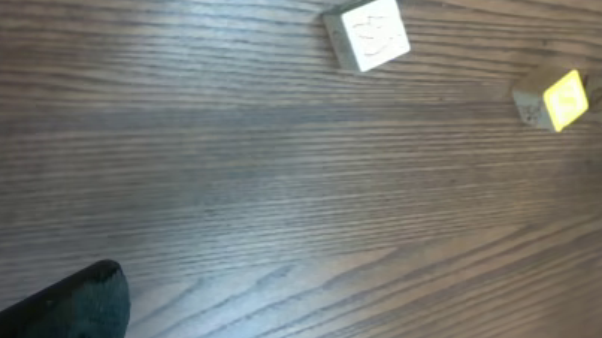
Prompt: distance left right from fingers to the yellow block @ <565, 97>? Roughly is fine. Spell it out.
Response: Twelve centimetres to the right.

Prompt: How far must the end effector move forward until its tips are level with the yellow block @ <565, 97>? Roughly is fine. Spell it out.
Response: Twenty centimetres.

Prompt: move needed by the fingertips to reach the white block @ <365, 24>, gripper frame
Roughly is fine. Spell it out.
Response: Zero centimetres to the left; one centimetre up; sixteen centimetres forward.

